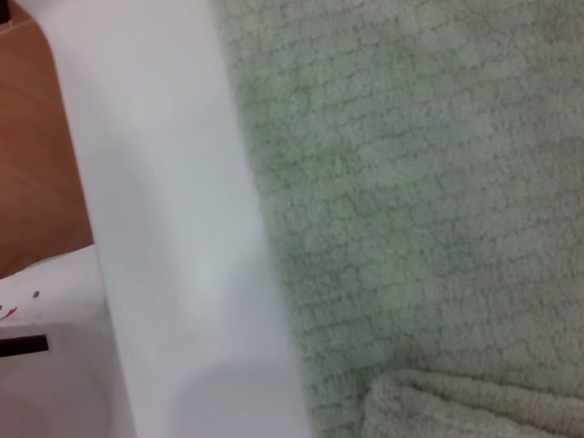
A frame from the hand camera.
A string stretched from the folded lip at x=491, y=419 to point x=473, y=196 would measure 2.9 inches.
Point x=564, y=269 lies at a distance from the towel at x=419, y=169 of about 2.3 inches.
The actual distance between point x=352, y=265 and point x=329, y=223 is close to 0.7 inches.
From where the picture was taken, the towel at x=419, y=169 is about 8.8 inches away.
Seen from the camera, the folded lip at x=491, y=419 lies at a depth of 7.8 inches.
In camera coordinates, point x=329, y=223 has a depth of 8.9 inches.
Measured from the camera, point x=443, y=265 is 8.5 inches away.
